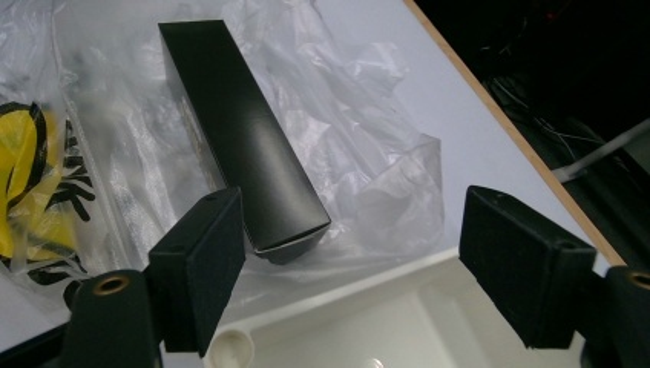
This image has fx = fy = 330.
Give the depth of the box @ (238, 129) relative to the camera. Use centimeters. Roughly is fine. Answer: about 21 centimeters
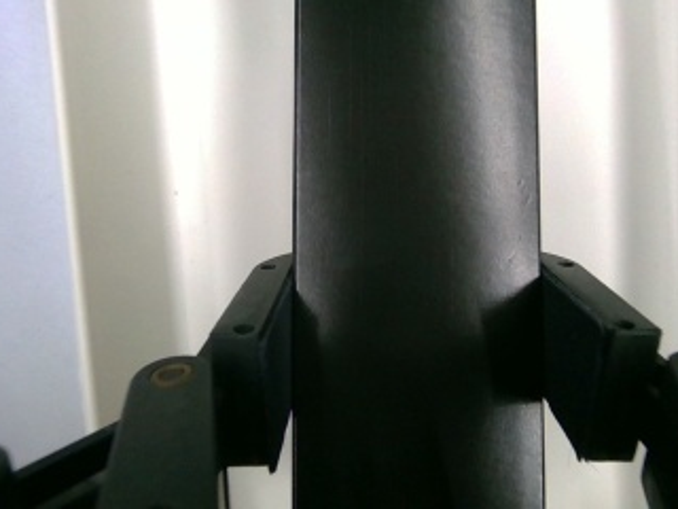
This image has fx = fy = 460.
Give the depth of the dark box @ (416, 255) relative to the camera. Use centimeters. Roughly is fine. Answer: about 8 centimeters
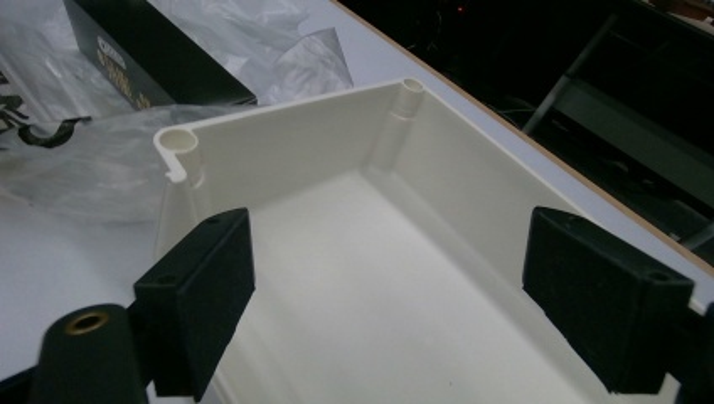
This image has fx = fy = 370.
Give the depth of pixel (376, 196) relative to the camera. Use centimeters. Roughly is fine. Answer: about 30 centimeters
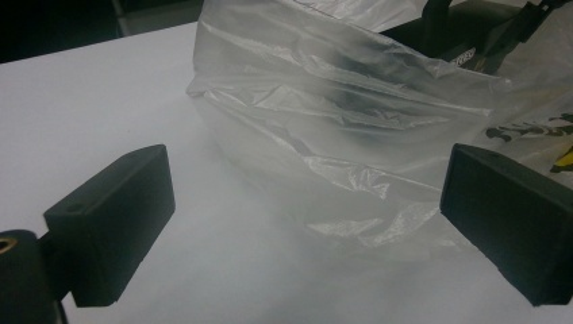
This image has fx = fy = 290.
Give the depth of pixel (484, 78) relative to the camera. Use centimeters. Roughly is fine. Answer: about 12 centimeters
